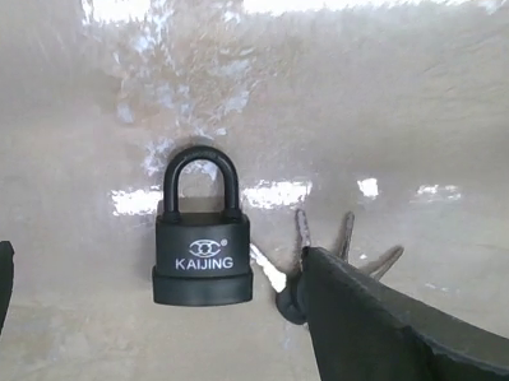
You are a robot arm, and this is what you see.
(1) Find the true width of the black padlock. A rough figure will do.
Solution: 5 cm.
(2) Length of the black padlock? A rough figure will do.
Solution: 9 cm.
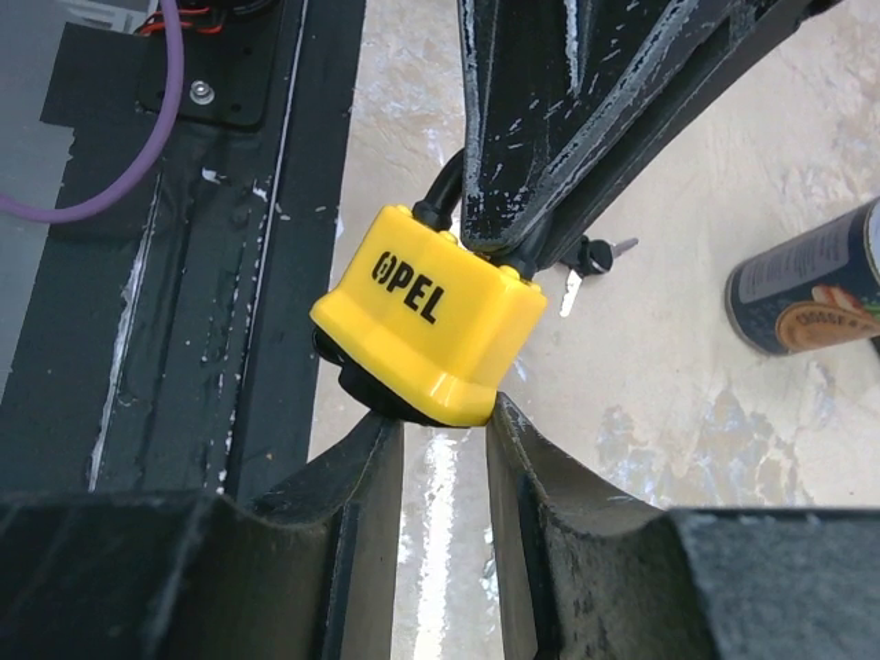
(3) Find the true width of the yellow plastic-cased padlock. A rough figure will do.
Solution: 4 cm.
